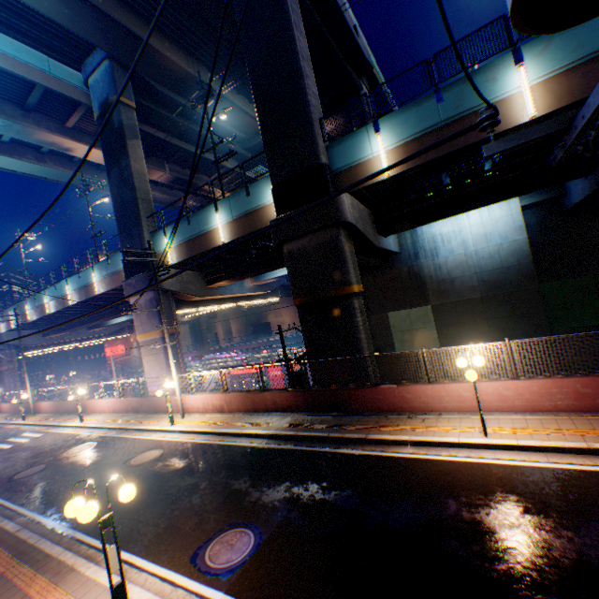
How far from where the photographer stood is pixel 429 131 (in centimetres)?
1202

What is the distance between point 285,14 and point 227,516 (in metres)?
20.0

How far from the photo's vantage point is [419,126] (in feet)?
39.9

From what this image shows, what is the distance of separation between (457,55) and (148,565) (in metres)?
9.53

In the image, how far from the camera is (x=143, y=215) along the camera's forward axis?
21141 millimetres

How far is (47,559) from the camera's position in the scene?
7.03 metres

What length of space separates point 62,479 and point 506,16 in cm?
2407

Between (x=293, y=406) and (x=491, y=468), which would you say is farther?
(x=293, y=406)

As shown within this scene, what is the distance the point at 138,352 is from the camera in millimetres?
52062

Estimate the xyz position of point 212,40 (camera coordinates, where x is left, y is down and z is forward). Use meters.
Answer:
(6.54, -19.56, 22.64)

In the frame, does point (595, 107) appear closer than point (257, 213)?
Yes

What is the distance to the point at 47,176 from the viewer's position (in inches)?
1201

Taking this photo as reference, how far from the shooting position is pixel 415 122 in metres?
12.2

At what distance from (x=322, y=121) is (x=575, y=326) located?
63.9 ft

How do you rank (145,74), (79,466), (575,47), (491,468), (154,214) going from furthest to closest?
(145,74), (154,214), (79,466), (575,47), (491,468)

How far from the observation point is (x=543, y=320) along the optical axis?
17625 mm

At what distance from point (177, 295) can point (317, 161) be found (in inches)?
564

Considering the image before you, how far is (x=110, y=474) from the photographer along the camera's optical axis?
1159 cm

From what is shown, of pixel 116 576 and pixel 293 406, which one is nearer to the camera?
pixel 116 576

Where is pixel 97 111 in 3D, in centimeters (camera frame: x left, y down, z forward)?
(1504, -1399, 2233)

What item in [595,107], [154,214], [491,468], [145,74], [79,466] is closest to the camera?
[595,107]

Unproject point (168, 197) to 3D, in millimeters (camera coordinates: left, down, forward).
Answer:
(17873, -13902, 41000)

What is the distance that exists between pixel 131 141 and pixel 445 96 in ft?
67.5
